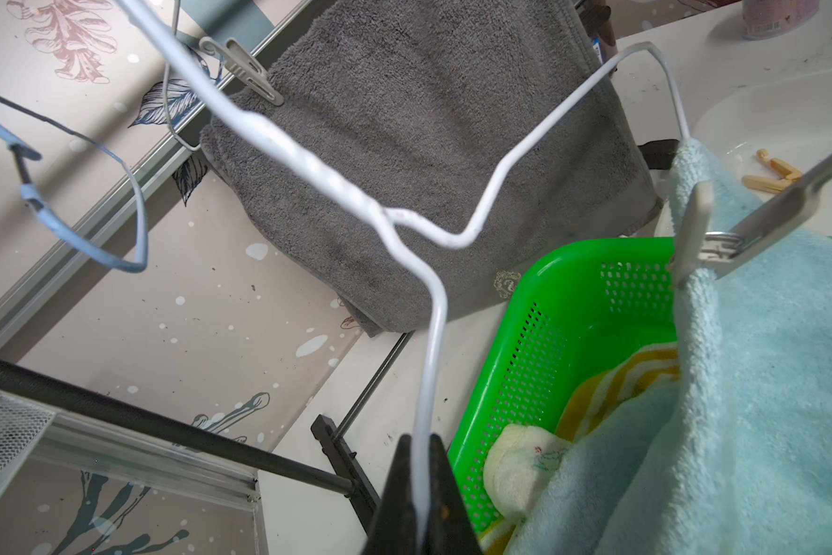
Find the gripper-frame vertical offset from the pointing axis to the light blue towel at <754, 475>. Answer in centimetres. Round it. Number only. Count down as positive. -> 8
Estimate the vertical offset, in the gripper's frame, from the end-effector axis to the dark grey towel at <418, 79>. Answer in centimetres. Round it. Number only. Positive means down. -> -10
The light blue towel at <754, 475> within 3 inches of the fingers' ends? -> Nope.
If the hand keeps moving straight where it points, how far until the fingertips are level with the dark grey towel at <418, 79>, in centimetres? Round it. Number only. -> 29
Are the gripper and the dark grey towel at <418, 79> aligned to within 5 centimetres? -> Nope.
